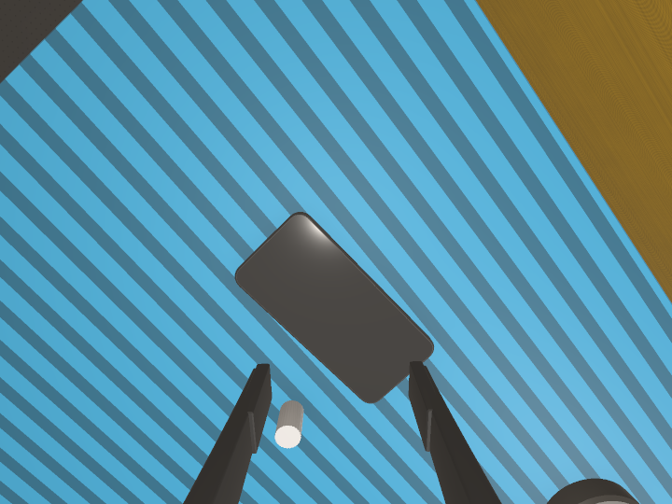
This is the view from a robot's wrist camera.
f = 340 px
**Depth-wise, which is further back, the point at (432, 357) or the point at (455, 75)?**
the point at (432, 357)

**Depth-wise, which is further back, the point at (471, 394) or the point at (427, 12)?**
the point at (471, 394)

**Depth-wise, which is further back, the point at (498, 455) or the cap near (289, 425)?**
the point at (498, 455)

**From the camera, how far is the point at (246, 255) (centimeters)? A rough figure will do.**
26 cm

